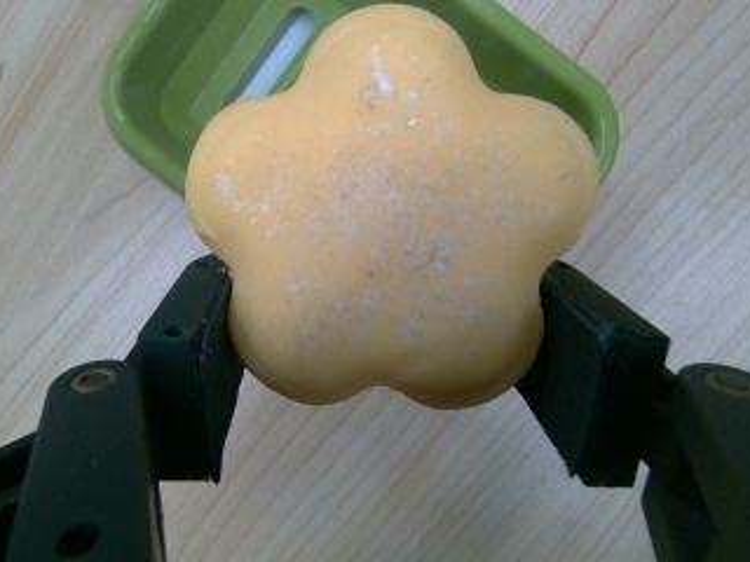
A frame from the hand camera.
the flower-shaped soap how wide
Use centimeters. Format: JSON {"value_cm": 6.3}
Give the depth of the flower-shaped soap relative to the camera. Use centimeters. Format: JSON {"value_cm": 7.6}
